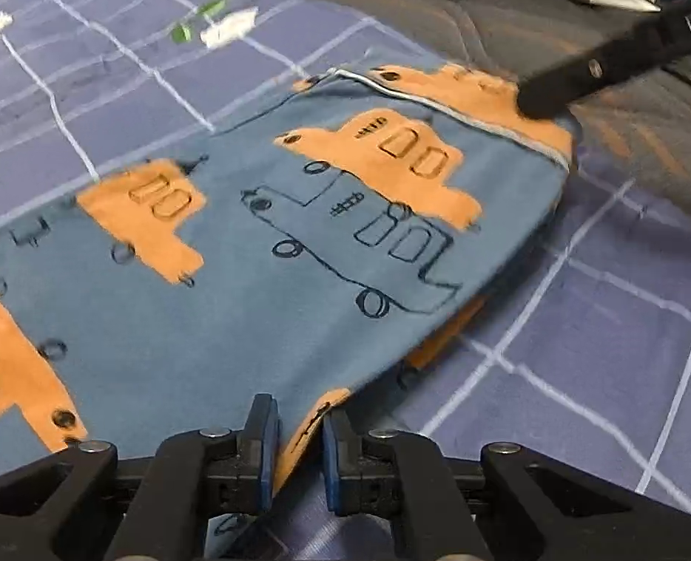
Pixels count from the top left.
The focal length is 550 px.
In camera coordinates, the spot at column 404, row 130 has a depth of 25 cm.
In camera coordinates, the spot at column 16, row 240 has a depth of 20 cm.
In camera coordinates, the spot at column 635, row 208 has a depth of 25 cm.
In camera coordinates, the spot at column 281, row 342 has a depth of 17 cm.
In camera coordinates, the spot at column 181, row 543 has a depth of 6 cm.
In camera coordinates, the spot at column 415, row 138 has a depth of 25 cm.
